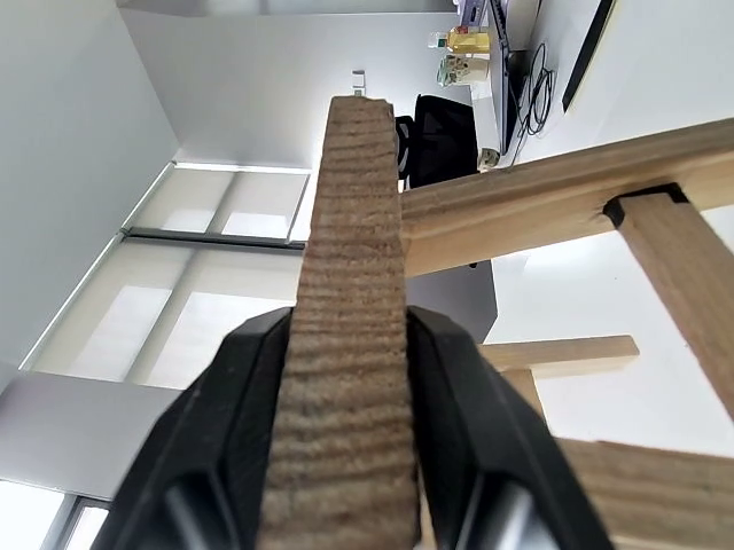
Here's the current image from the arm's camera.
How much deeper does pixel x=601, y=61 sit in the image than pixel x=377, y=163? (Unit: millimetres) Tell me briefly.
I'd say 310 mm.

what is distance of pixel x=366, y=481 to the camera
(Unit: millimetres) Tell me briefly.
65 mm.

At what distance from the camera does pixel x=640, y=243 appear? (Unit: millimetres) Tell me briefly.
Estimated at 114 mm.

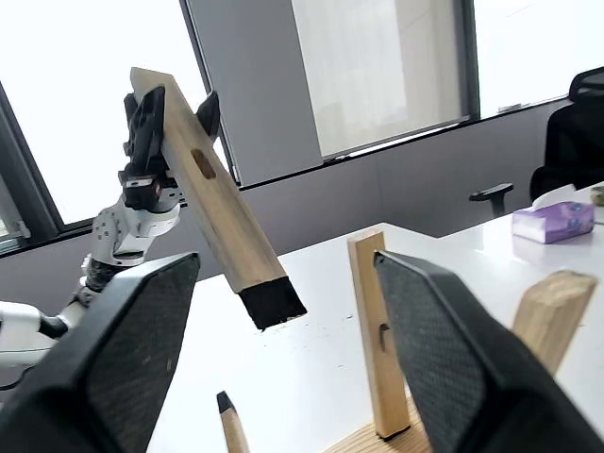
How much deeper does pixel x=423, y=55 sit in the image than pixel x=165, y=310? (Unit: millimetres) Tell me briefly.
I'd say 1538 mm.

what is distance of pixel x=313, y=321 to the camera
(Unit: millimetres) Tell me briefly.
573 mm.

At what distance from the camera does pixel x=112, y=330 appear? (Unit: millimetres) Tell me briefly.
Estimated at 61 mm.

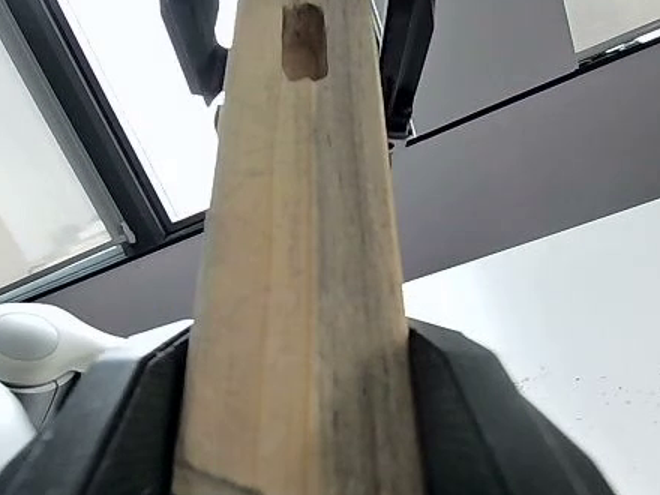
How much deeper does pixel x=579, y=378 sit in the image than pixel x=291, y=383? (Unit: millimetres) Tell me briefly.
I'd say 408 mm.

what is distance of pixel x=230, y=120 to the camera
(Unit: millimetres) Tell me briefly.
108 mm.

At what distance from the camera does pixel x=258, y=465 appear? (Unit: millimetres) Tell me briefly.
Estimated at 69 mm.

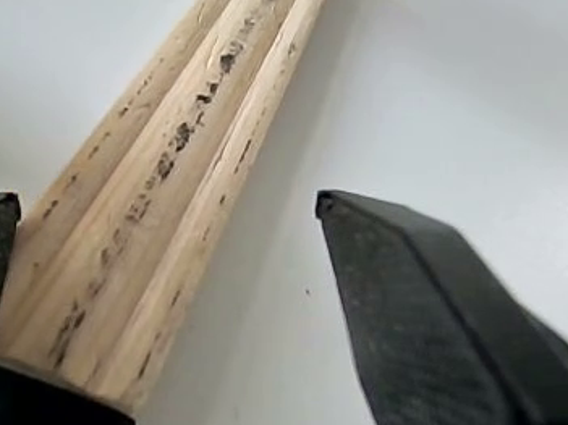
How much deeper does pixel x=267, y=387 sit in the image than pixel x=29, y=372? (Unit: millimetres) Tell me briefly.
I'd say 36 mm.

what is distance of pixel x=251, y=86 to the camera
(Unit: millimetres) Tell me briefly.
133 mm.

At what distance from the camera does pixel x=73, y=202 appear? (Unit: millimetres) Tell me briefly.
Estimated at 95 mm.

